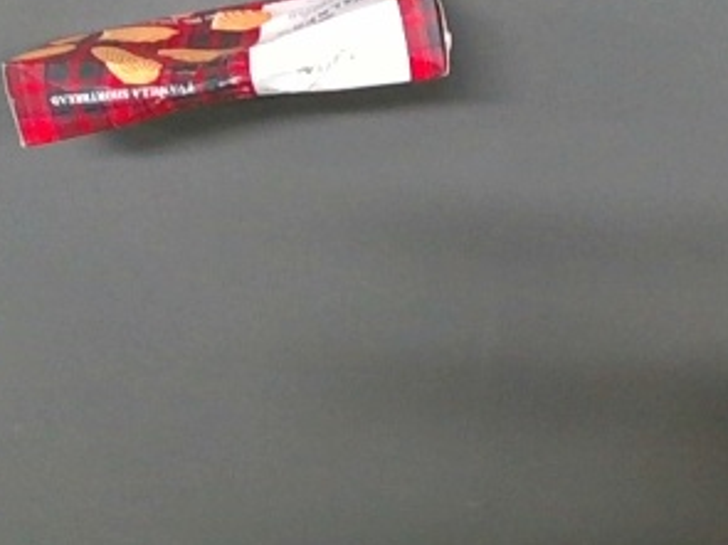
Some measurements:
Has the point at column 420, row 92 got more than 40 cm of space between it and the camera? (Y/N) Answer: Y
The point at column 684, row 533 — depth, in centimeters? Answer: roughly 64.9 cm
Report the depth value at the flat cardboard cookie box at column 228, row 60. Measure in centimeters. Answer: roughly 44.9 cm
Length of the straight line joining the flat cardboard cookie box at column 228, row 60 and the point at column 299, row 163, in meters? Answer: roughly 0.129 m
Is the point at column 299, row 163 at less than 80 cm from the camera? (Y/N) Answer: Y
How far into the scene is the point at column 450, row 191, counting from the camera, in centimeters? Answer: roughly 57.5 cm
